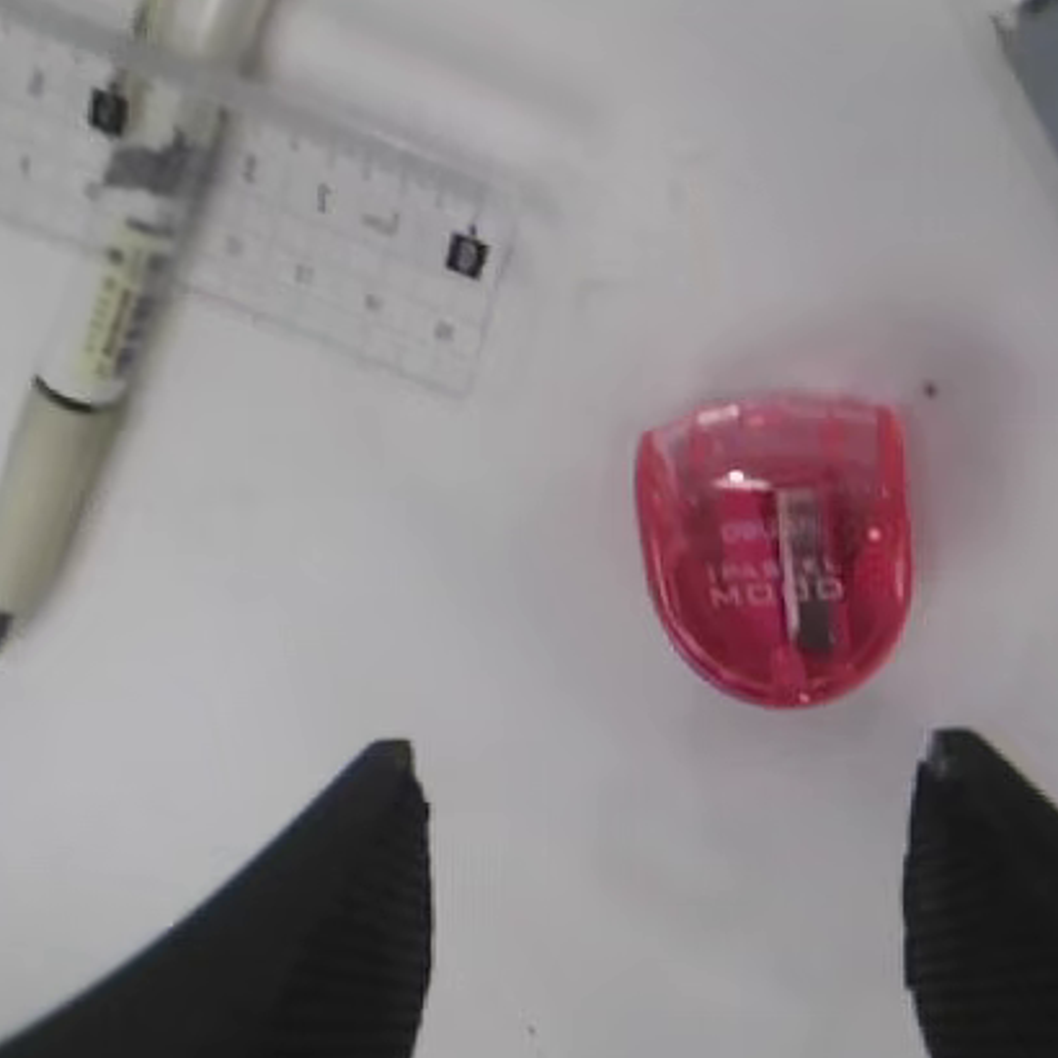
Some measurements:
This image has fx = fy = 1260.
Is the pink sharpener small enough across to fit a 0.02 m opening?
No.

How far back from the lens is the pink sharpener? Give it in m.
Roughly 0.170 m.

